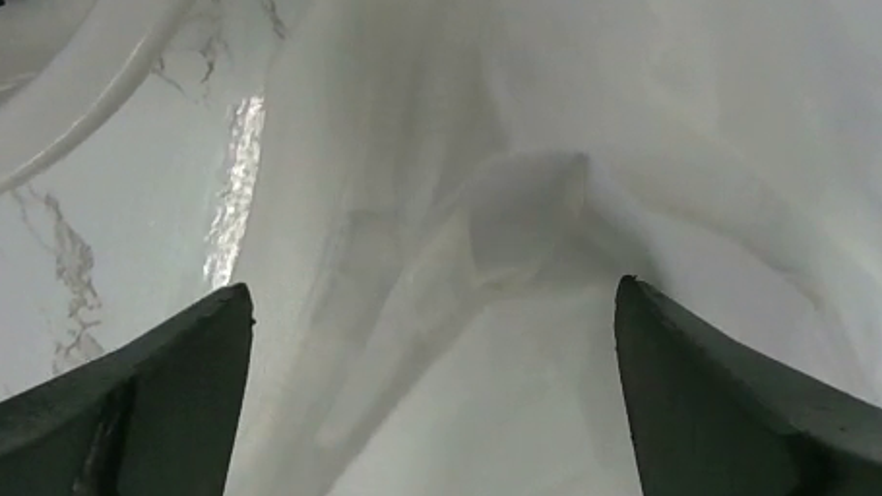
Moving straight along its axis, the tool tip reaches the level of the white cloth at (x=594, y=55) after 8.3 centimetres.
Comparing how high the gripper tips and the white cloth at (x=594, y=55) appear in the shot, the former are lower.
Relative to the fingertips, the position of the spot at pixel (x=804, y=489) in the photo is lower.
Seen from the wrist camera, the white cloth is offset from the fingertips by 4.4 centimetres to the right.
